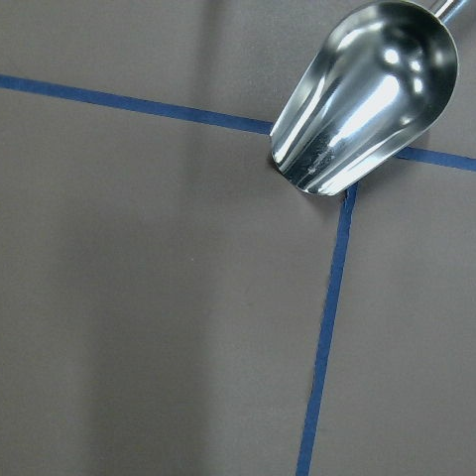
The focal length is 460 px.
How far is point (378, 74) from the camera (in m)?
0.34
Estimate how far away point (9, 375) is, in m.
0.36
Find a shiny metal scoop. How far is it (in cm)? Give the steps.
Pixel: (377, 84)
Edges: (317, 54), (429, 126)
Apparent size = √((429 − 317)² + (126 − 54)²) = 133 px
Physical size ≈ 9.6 cm
Distance from the camera = focal length × physical size ÷ apparent size = 460 × 9.6 ÷ 133 = 33.2 cm
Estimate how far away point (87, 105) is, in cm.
35.9
